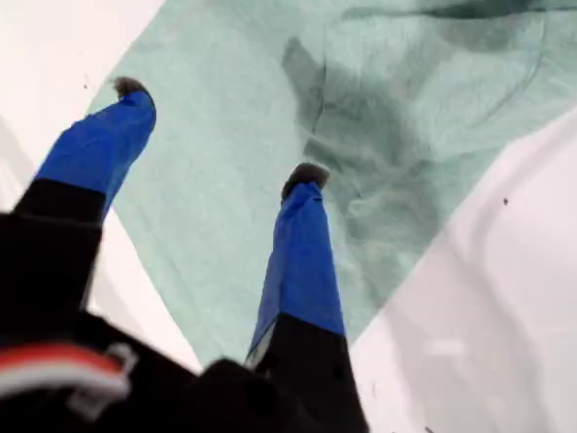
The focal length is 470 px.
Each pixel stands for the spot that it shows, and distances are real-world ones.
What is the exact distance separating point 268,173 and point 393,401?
0.504ft

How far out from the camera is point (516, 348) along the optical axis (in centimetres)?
24.5

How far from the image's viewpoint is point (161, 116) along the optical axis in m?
0.311

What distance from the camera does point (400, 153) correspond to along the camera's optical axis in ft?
0.778

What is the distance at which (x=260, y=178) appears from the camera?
0.951 ft

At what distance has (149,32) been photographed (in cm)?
30.1

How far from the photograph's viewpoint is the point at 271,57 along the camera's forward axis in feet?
0.878

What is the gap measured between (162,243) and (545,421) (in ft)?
0.834

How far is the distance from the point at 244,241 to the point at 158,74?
0.120 metres

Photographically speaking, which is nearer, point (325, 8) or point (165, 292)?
point (325, 8)

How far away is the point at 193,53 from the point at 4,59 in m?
0.180

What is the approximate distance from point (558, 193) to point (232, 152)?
0.580 feet

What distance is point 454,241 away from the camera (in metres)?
0.245

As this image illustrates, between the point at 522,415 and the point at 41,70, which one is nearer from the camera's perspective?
the point at 522,415

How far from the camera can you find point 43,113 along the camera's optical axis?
36.3 cm

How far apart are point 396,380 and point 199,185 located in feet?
0.559

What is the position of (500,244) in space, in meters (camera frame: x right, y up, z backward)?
(0.104, -0.014, -0.237)

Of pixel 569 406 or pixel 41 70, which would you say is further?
pixel 41 70

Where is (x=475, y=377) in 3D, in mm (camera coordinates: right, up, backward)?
(99, -86, -257)

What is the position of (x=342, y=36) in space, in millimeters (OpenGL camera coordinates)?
(27, 92, -242)

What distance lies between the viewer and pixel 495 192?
0.763 feet
